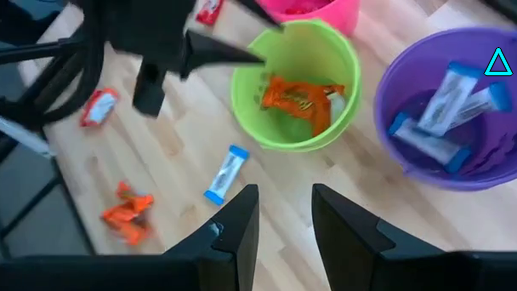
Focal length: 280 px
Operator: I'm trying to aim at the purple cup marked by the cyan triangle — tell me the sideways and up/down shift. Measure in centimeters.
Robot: Move 21.6cm to the right and 4.4cm up.
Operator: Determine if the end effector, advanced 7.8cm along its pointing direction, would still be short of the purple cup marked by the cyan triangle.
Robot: yes
